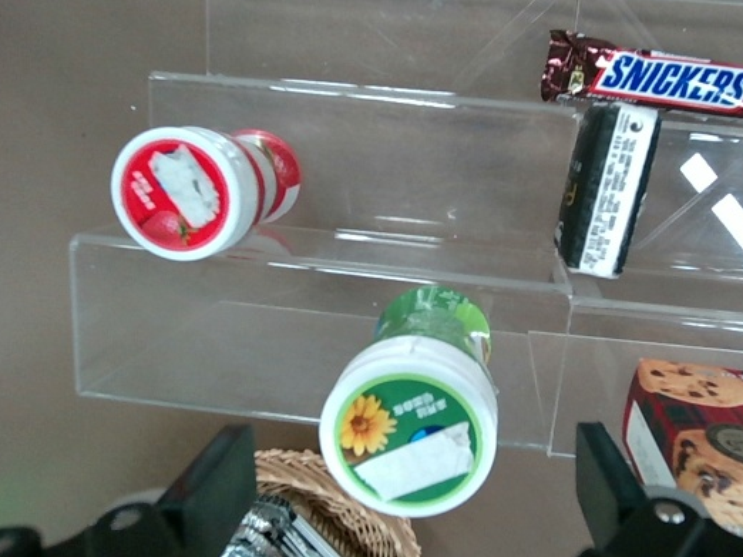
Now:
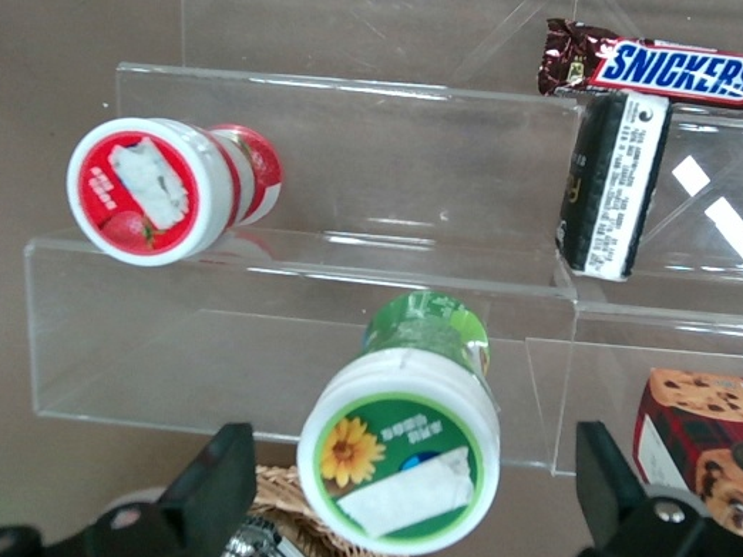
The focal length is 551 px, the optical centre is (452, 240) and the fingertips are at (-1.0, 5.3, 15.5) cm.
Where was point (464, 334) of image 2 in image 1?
[468, 324]
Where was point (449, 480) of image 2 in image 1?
[452, 451]
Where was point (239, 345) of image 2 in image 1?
[262, 333]
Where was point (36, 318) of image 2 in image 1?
[79, 306]
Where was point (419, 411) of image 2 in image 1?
[427, 390]
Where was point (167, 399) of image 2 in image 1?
[197, 382]
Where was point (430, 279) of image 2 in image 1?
[437, 275]
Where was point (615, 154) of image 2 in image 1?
[608, 161]
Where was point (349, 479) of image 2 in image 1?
[365, 449]
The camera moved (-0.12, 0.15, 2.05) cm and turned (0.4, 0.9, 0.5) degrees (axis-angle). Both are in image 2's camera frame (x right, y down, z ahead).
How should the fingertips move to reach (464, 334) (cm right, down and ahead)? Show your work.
Same point in image 1: (468, 324)
Lens distortion: small
Without the rotation = (468, 324) rotated by (-0.4, -0.9, -0.5) degrees = (460, 328)
Disparity in y = 328 - 334 = -6 px, too small to triangulate
Depth ≈ 20.2 cm
Right of the camera = (x - centre x) × depth / focal length = (464 - 452) × 20.2 / 551 = 0.4 cm
Down from the camera = (y - centre y) × depth / focal length = (334 - 240) × 20.2 / 551 = 3.4 cm
From the fingertips = (right, down, depth) - fingertips = (0.4, 3.4, 20.2) - (-1.0, 5.3, 15.5) = (1.4, -1.9, 4.7) cm
Between the fingers? no
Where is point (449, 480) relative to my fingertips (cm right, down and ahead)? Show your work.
Same point in image 1: (452, 451)
Lens distortion: small
Without the rotation = (452, 451) rotated by (-0.4, -0.9, -0.5) degrees = (445, 455)
Disparity in y = 455 - 480 = -25 px
Pixels from centre = 455 - 240 = 215 px
Depth = (focal length × move down - pixels from centre × move ahead) / disparity = (551 × 0.15 - 215 × 2.05) / (-25) = (82.65 - 440.75) / (-25) = -358.1 / (-25) = 14.3 cm
Right of the camera = (x - centre x) × depth / focal length = (449 - 452) × 14.3 / 551 = -0.1 cm
Down from the camera = (y - centre y) × depth / focal length = (480 - 240) × 14.3 / 551 = 6.2 cm
From the fingertips = (right, down, depth) - fingertips = (-0.1, 6.2, 14.3) - (-1.0, 5.3, 15.5) = (0.9, 0.9, -1.2) cm
Between the fingers? yes
